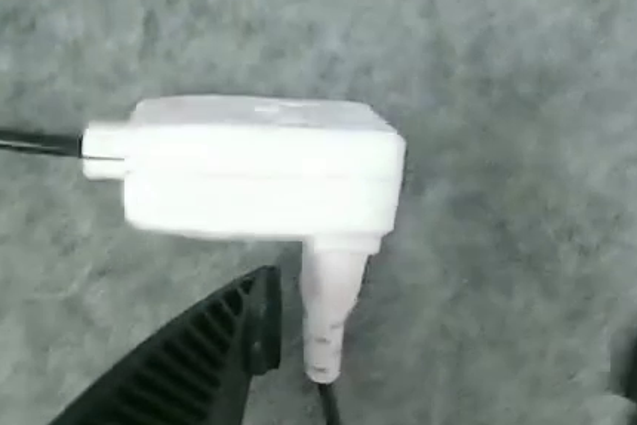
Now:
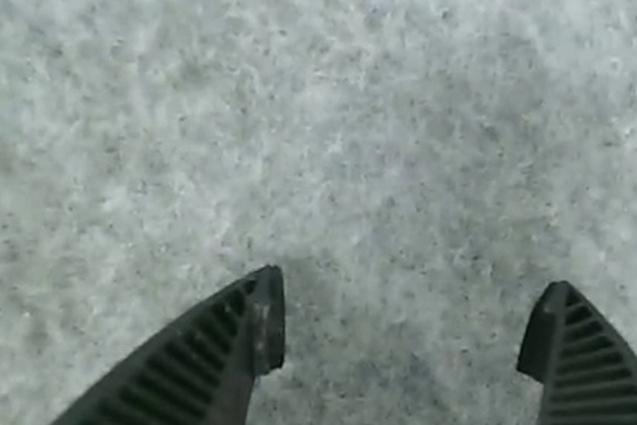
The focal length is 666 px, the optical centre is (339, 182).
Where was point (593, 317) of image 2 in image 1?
on the gripper
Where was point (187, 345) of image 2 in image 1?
on the gripper
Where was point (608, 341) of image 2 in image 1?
on the gripper
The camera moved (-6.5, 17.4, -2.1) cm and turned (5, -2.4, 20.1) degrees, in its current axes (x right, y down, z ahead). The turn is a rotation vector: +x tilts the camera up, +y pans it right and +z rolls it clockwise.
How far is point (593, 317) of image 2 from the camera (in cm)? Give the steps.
Match in image 1: it moves with the camera, so can't triangulate
Estimated depth ≈ 11.4 cm
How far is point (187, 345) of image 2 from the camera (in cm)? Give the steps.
Match in image 1: it moves with the camera, so can't triangulate
Estimated depth ≈ 10.3 cm
